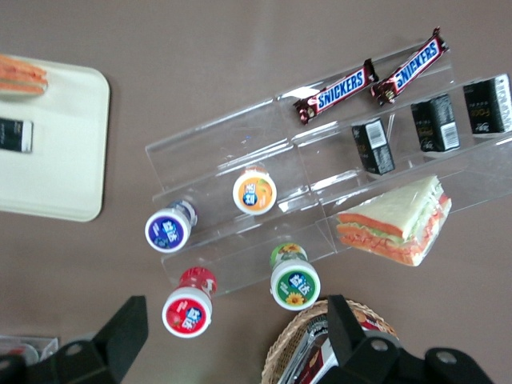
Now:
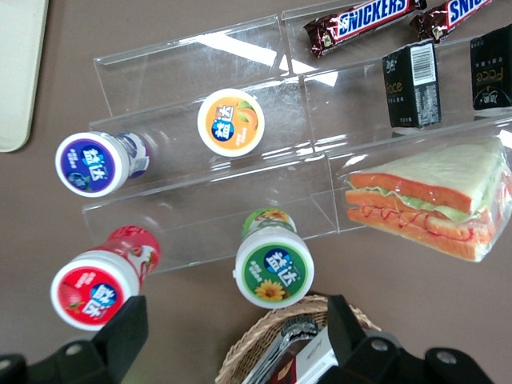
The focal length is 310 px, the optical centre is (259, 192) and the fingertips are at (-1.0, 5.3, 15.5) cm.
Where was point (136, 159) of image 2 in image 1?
[191, 220]
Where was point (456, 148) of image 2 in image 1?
[403, 189]
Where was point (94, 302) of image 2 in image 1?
[188, 319]
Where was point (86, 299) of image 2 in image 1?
[183, 318]
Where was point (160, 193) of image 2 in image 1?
[211, 242]
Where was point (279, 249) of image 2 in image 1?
[297, 272]
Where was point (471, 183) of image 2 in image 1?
[404, 220]
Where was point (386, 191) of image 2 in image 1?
[360, 225]
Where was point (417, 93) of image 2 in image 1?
[375, 153]
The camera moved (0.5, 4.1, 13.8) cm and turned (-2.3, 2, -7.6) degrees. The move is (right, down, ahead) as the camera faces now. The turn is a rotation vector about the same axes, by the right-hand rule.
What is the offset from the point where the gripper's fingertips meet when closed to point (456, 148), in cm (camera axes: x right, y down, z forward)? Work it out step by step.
In image 1: (403, 189)
Lens distortion: small
With the camera's turn undone = (403, 189) rotated by (2.3, -2, 7.6) degrees = (390, 195)
Disparity in x = 390 - 456 = -66 px
Pixels from centre = 390 - 259 = 131 px
Depth = (focal length * move right - pixels from centre * move ahead) / disparity = (310 * 0.5 - 131 * 13.8) / (-66) = (155 - 1807.8) / (-66) = -1652.8 / (-66) = 25.0 cm
Right of the camera ~ 16.1 cm
Down from the camera ~ -3.6 cm
From the fingertips = (right, down, depth) - fingertips = (16.1, -3.6, 25.0) - (-1.0, 5.3, 15.5) = (17.1, -8.9, 9.5) cm
Between the fingers? no
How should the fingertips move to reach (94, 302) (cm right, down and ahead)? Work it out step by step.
In image 1: (188, 319)
Lens distortion: small
With the camera's turn undone = (188, 319) rotated by (2.3, -2, 7.6) degrees = (162, 295)
Disparity in x = 162 - 94 = 68 px
Pixels from centre = 162 - 259 = -97 px
Depth = (focal length * move right - pixels from centre * move ahead) / disparity = (310 * 0.5 - (-97) * 13.8) / 68 = (155 - (-1338.6)) / 68 = 1493.6 / 68 = 22.0 cm
Right of the camera ~ -11.8 cm
Down from the camera ~ 8.0 cm
From the fingertips = (right, down, depth) - fingertips = (-11.8, 8.0, 22.0) - (-1.0, 5.3, 15.5) = (-10.8, 2.7, 6.5) cm
Between the fingers? no
